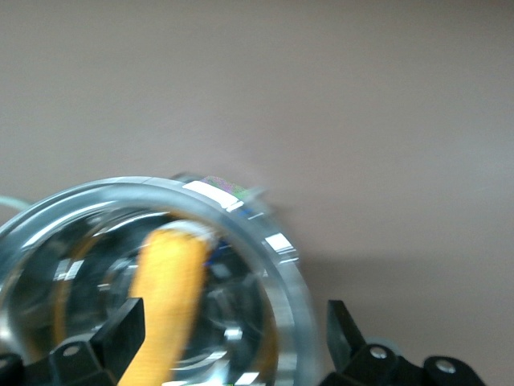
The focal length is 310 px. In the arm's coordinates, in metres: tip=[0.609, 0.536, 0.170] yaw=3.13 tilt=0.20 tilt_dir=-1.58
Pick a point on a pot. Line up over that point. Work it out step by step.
Pot: pixel (281, 266)
Going straight down, the gripper lands at: (248, 262)
Offset right in the image ≈ 0.026 m
Offset up in the image ≈ 0.016 m
Image right, in the arm's axes = (cos(yaw), sin(yaw)) = (cos(3.13), sin(3.13)) = (-1.000, 0.012)
Image up, in the arm's axes = (-sin(yaw), cos(yaw)) = (-0.012, -1.000)
Move = offset right × image right + offset up × image up = 0.026 × (-1.000, 0.012) + 0.016 × (-0.012, -1.000) = (-0.026, -0.016) m
New position = tip + move = (0.609, 0.536) + (-0.026, -0.016) = (0.583, 0.520) m
Distance to move = √((-0.026)² + (-0.016)²) = 0.031 m
Already lined up (within 0.02 m)? 0.031 ≥ 0.02, so no
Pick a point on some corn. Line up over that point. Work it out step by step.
Corn: pixel (165, 305)
Going straight down, the gripper lands at: (248, 262)
Offset right in the image ≈ -0.065 m
Offset up in the image ≈ -0.022 m
Image right, in the arm's axes = (cos(yaw), sin(yaw)) = (cos(3.13), sin(3.13)) = (-1.000, 0.012)
Image up, in the arm's axes = (-sin(yaw), cos(yaw)) = (-0.012, -1.000)
Move = offset right × image right + offset up × image up = -0.065 × (-1.000, 0.012) + (-0.022) × (-0.012, -1.000) = (0.065, 0.021) m
New position = tip + move = (0.609, 0.536) + (0.065, 0.021) = (0.674, 0.557) m
Distance to move = √(0.065² + 0.021²) = 0.068 m
Already lined up (within 0.02 m)? 0.068 ≥ 0.02, so no
